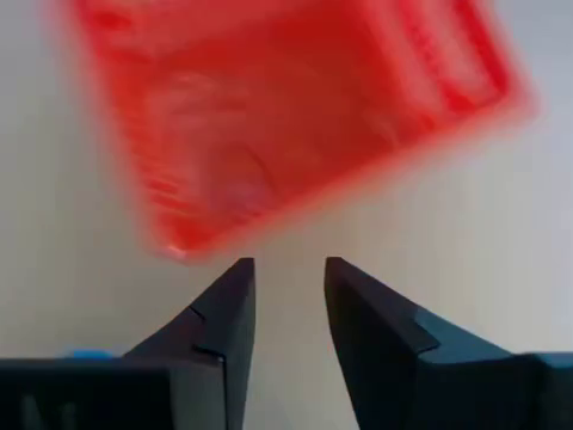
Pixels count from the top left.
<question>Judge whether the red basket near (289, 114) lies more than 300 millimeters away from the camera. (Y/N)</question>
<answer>N.</answer>
